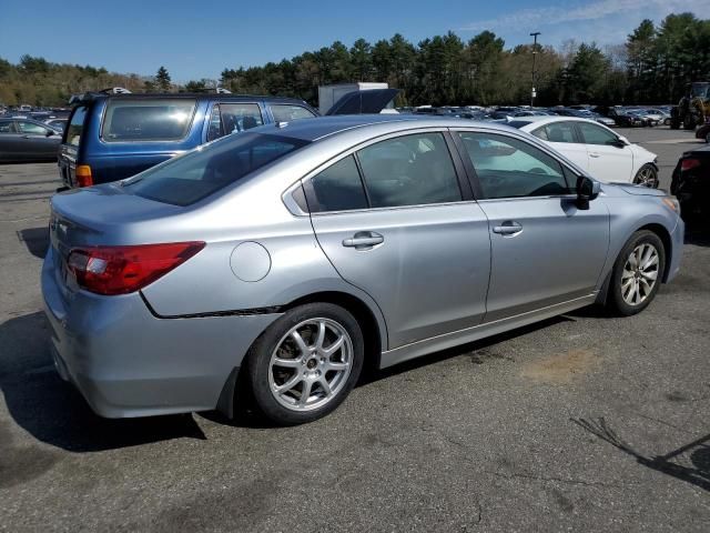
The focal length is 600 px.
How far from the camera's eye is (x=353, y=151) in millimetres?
3303

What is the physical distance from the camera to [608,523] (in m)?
2.43

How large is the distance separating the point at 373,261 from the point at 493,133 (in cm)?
140

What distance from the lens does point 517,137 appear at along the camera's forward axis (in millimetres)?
4074

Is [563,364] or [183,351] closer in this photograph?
[183,351]

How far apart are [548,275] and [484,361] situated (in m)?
0.72

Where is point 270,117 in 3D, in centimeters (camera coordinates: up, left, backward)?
(196, 112, -788)

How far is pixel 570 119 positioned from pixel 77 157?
294 inches

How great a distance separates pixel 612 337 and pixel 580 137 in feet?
20.7

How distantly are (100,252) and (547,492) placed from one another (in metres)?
2.24

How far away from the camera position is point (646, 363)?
3971 mm

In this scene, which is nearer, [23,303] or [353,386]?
[353,386]

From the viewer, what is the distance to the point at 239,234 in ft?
9.32

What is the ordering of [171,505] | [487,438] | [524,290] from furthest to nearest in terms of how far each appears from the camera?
1. [524,290]
2. [487,438]
3. [171,505]

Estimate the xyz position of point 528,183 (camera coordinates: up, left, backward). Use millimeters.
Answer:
(564, -1185, -4094)

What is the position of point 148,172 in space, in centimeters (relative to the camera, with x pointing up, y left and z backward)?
(60, 133, -384)

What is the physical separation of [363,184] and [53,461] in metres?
2.08

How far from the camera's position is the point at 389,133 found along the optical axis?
11.4ft

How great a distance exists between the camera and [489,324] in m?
3.84

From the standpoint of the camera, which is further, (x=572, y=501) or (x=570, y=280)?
(x=570, y=280)

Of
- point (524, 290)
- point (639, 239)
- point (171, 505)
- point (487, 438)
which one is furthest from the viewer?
point (639, 239)

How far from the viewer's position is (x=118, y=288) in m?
2.61

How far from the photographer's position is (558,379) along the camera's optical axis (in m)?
3.74
